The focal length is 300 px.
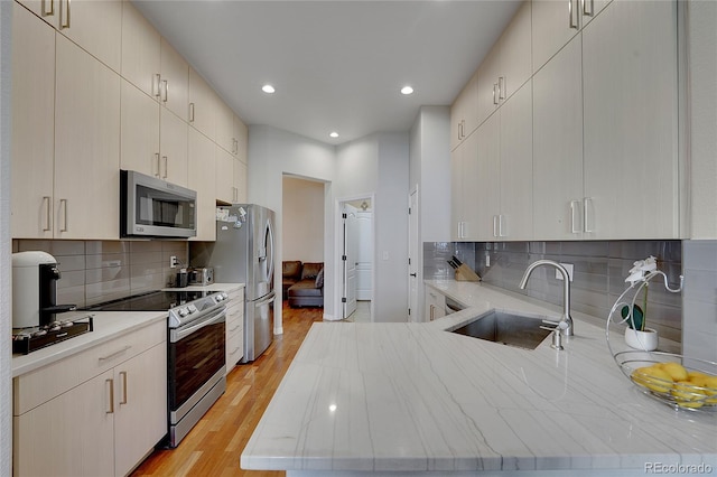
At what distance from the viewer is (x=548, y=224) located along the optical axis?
158 cm

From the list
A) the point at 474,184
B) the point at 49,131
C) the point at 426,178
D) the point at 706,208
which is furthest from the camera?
the point at 426,178

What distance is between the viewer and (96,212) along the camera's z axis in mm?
1689

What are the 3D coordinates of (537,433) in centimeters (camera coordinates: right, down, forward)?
(39, 42, 65)

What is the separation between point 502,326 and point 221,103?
344 centimetres

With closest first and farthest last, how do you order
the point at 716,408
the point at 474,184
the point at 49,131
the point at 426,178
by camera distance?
the point at 716,408
the point at 49,131
the point at 474,184
the point at 426,178

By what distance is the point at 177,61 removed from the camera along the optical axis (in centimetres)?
247

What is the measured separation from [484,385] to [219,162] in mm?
3241

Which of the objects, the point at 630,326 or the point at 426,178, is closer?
the point at 630,326

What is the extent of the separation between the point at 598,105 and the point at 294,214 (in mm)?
6191

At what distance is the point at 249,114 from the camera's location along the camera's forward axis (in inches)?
146

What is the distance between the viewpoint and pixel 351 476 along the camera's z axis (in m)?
0.65

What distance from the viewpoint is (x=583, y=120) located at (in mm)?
1321

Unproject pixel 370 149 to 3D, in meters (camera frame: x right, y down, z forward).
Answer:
(0.17, -1.31, 4.39)

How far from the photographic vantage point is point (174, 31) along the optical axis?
7.39 ft

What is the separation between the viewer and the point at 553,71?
1.54m

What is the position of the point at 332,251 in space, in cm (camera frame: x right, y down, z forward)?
(-43, 21, 486)

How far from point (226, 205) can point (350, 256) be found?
2273mm

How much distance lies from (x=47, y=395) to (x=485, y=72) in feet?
10.8

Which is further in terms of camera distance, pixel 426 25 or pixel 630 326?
pixel 426 25

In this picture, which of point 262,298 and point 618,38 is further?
point 262,298

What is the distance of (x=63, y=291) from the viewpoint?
1.79m

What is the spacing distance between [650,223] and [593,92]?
2.03 feet
